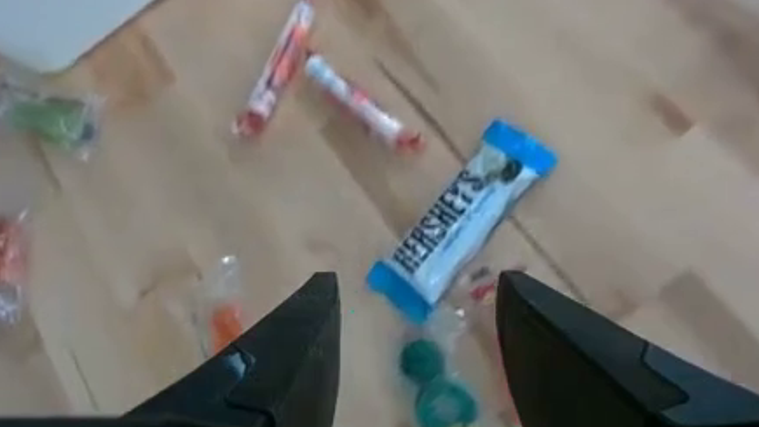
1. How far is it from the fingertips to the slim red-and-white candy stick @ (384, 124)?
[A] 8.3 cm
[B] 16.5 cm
[B]
